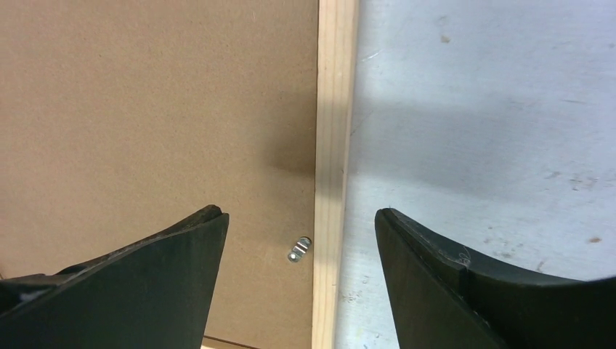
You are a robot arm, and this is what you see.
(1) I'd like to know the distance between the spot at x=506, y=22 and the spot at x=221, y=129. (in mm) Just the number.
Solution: 148
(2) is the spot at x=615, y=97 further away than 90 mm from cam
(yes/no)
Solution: Yes.
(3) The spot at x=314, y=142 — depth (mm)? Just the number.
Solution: 170
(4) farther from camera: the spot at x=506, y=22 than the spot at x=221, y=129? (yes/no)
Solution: No.
